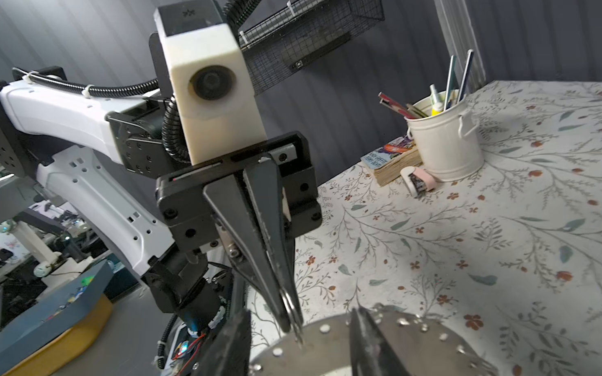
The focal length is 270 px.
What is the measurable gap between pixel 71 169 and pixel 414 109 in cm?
51.0

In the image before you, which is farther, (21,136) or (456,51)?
(456,51)

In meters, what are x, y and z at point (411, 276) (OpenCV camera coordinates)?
(0.140, 0.103, 0.357)

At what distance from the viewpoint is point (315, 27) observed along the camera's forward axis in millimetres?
626

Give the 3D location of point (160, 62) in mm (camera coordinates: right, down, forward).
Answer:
(-67, -56, 126)

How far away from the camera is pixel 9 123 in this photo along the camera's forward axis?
340mm

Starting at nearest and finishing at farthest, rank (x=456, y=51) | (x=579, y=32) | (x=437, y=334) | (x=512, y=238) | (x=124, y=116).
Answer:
(x=437, y=334) < (x=124, y=116) < (x=512, y=238) < (x=579, y=32) < (x=456, y=51)

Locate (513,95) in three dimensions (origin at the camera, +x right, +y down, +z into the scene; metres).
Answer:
(0.451, -0.186, 0.569)

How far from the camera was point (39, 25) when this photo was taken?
56.2 centimetres

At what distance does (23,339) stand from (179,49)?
783 millimetres

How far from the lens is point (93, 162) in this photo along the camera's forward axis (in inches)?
16.04

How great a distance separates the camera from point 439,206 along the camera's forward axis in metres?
0.427

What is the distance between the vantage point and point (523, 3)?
524mm

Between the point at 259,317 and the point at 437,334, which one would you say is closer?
the point at 437,334

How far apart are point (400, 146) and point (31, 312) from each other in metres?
0.980

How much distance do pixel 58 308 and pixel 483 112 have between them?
109.1 cm

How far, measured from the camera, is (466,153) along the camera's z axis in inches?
17.03

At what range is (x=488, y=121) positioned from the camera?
540 millimetres

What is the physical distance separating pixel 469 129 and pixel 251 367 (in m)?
0.440

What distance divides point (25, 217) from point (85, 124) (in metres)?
1.101

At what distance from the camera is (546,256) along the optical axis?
29.1cm

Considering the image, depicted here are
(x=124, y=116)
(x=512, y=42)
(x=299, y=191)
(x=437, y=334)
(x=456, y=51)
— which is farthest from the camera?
(x=456, y=51)

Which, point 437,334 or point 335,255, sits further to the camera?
point 335,255
